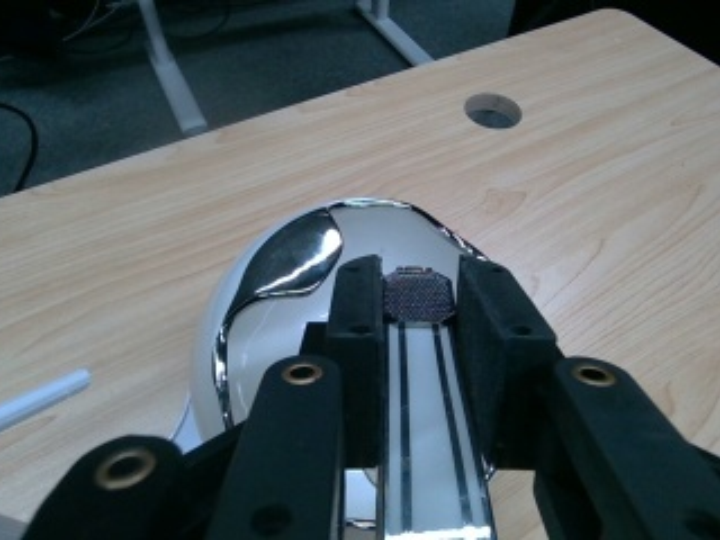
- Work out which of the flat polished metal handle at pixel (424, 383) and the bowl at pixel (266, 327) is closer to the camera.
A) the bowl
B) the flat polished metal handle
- B) the flat polished metal handle
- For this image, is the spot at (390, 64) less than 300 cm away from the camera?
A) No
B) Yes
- B) Yes
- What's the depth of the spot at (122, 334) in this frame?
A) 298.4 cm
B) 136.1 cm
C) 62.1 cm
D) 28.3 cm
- D) 28.3 cm
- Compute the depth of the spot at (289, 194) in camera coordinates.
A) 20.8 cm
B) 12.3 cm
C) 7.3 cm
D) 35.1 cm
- D) 35.1 cm
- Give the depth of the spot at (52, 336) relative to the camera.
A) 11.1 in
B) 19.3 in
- A) 11.1 in
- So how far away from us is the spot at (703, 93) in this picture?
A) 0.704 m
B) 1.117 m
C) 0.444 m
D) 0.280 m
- C) 0.444 m
